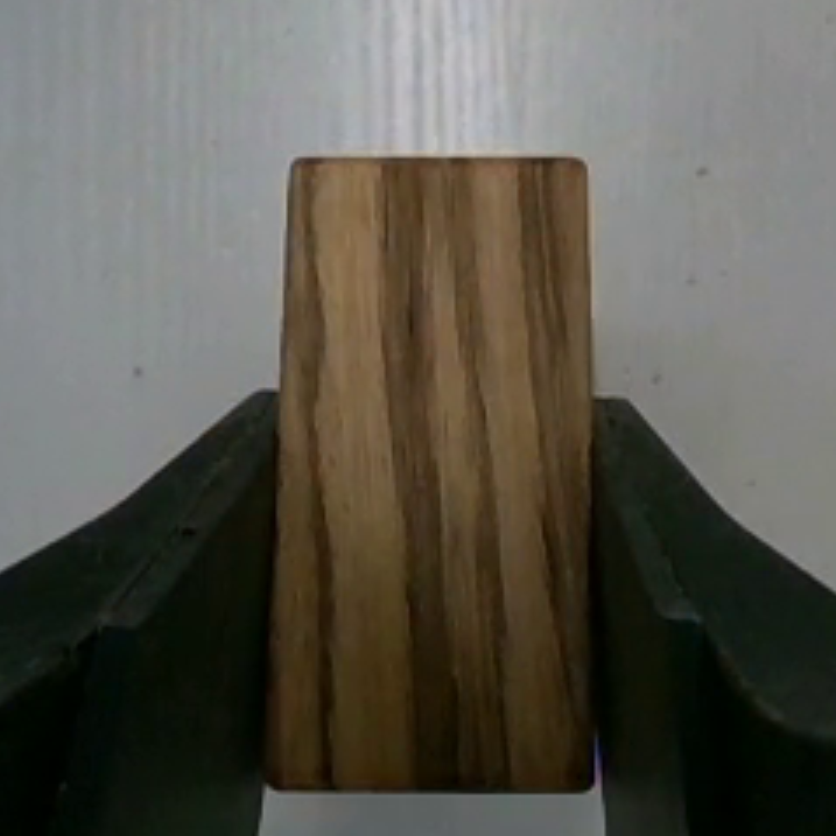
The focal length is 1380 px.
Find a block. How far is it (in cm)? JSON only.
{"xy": [435, 428], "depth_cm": 13.0}
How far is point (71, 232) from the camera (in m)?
0.261
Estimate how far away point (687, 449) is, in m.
0.258
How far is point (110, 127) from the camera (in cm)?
26.3
